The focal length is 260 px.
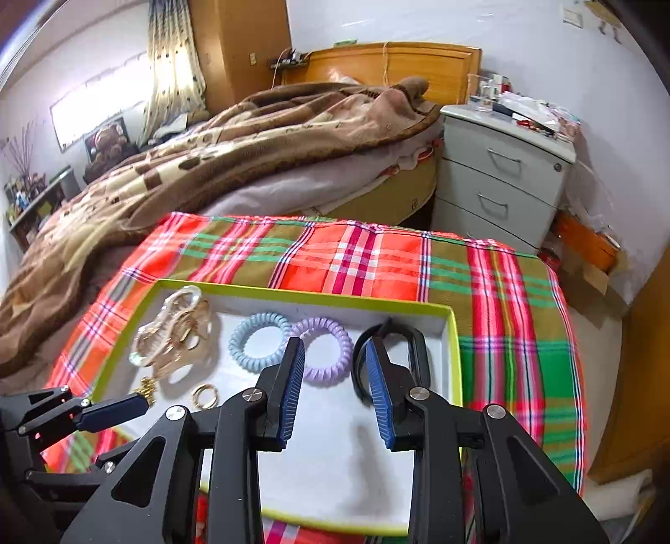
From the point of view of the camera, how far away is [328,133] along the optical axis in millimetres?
541

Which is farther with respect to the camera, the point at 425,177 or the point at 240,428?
the point at 425,177

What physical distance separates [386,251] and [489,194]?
58.4 cm

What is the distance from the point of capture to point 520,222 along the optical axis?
584mm

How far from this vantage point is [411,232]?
0.275 meters

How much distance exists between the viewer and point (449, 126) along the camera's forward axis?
58.8cm

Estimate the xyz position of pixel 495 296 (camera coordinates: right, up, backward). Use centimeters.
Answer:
(15.3, -1.5, -20.9)

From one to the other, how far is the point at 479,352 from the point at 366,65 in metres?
1.445

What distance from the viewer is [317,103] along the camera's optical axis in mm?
844

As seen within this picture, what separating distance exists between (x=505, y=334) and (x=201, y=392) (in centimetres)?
25.4

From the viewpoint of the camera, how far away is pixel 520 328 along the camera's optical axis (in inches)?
7.12

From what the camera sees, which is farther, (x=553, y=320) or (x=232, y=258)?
(x=232, y=258)

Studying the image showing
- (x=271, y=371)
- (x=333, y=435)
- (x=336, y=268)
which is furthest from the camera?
(x=336, y=268)

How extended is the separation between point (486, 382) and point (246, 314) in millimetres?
209

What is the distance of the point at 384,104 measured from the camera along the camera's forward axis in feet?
2.027

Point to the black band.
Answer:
(414, 347)

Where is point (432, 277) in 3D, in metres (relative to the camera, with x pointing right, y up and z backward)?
(0.093, 0.004, -0.229)

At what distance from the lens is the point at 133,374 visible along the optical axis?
0.181 metres
